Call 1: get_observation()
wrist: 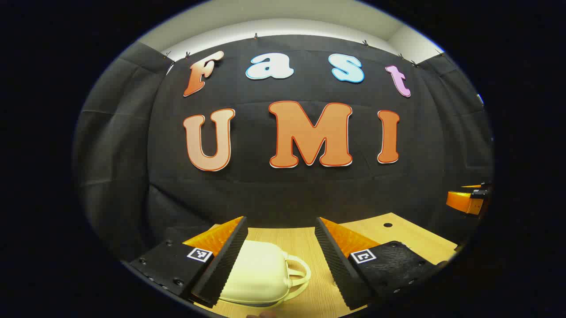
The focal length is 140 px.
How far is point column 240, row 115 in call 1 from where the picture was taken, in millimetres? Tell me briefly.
It's roughly 592 millimeters from the lens.
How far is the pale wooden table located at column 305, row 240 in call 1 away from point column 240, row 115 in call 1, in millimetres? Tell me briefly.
About 764 millimeters apart.
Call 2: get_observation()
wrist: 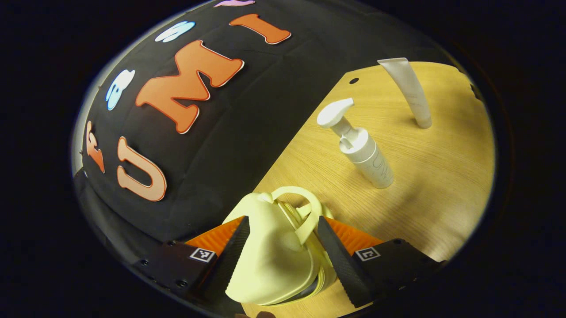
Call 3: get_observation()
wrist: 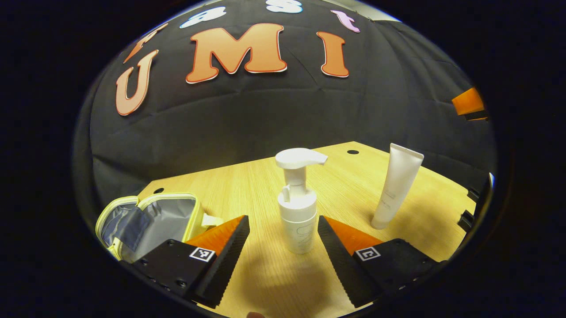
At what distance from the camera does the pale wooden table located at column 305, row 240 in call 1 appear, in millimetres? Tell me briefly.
About 614 millimeters.
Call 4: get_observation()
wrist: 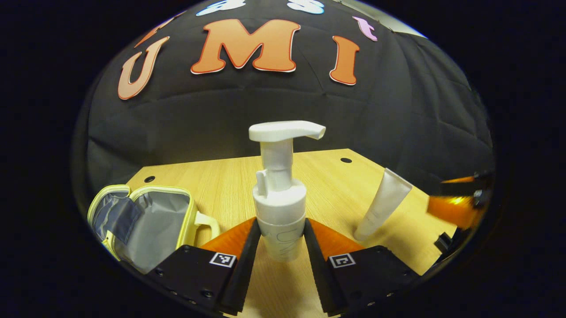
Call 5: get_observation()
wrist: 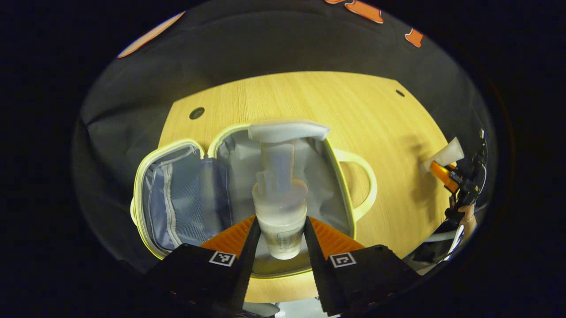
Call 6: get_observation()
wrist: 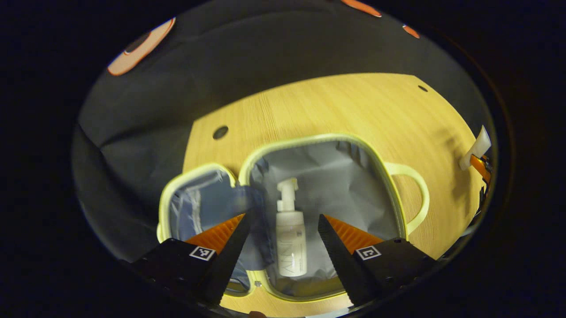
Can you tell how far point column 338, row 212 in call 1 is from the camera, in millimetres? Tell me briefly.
Depth: 620 millimeters.
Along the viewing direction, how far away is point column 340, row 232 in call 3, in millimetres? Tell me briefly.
Somewhere near 104 millimeters.
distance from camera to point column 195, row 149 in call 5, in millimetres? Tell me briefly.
Depth: 270 millimeters.
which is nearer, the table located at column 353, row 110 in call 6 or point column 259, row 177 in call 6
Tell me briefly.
Point column 259, row 177 in call 6 is the nearer one.
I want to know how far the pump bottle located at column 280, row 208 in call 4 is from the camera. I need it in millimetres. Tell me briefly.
Its depth is about 98 millimeters.
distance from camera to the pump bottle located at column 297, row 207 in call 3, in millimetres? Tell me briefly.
Its depth is about 132 millimeters.
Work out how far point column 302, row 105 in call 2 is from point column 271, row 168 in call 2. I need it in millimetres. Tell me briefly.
Approximately 362 millimeters.
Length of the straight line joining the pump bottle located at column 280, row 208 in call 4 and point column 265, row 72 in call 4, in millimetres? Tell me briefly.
Best guess: 514 millimeters.
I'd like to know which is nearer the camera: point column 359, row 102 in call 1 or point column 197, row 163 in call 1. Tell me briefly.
Point column 359, row 102 in call 1 is closest.
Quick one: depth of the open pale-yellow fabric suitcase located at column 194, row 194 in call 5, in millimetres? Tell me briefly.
Estimated at 240 millimeters.
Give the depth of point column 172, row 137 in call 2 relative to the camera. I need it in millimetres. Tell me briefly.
Close to 449 millimeters.
